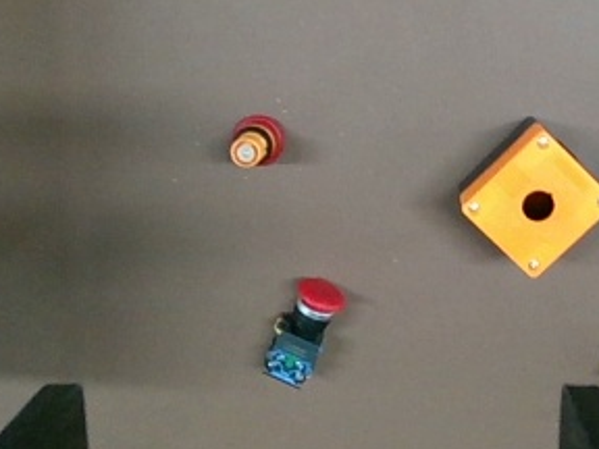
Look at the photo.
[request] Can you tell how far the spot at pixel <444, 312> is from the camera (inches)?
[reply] 24.5 in
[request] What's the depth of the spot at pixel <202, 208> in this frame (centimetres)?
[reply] 62.7 cm
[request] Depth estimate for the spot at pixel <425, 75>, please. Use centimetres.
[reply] 57.0 cm
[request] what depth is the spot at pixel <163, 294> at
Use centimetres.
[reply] 65.3 cm
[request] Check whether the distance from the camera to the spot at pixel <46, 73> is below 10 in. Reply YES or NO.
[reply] NO
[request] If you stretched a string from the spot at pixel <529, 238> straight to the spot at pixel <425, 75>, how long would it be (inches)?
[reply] 5.4 in
